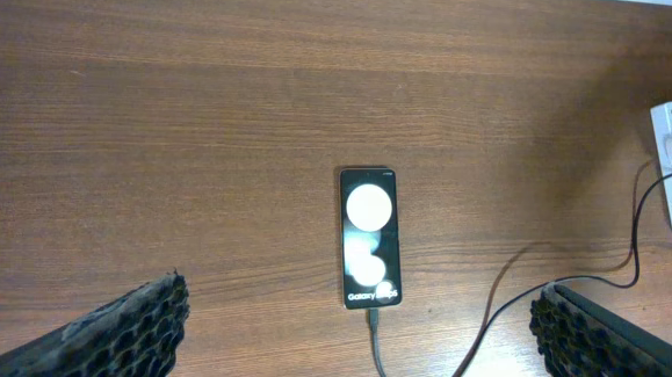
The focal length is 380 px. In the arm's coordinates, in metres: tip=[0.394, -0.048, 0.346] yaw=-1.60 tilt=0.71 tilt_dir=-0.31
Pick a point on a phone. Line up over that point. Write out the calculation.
Phone: at (371, 268)
Going straight down, the gripper lands at: (294, 263)
Offset right in the picture ≈ 0.091 m
Offset up in the picture ≈ -0.004 m
Picture right, in the arm's axes = (cos(yaw), sin(yaw)) = (cos(-1.60), sin(-1.60)) = (-0.029, -1.000)
Picture up, in the arm's axes = (-sin(yaw), cos(yaw)) = (1.000, -0.029)
Move = offset right × picture right + offset up × picture up = 0.091 × (-0.029, -1.000) + (-0.004) × (1.000, -0.029) = (-0.007, -0.091) m
New position = tip + move = (0.394, -0.048) + (-0.007, -0.091) = (0.387, -0.139) m
Length of the move = √((-0.007)² + (-0.091)²) = 0.091 m
Lined up to begin with (within 0.02 m)? 0.091 ≥ 0.02, so no
